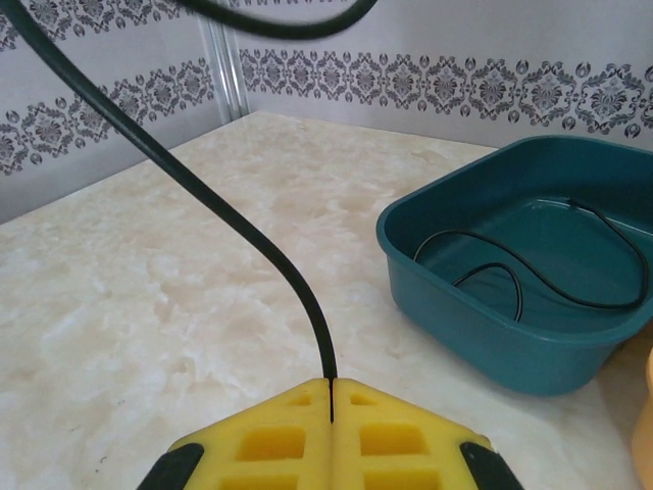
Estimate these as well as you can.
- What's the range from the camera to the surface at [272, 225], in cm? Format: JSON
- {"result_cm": 41.1}
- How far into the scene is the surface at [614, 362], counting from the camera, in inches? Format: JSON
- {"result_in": 9.6}
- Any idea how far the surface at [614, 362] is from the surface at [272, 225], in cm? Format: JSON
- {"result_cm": 30.1}
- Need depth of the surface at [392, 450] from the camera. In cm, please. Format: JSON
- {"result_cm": 7.3}
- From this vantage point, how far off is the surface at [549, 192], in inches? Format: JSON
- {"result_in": 15.0}
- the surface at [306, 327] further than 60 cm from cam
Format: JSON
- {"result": false}
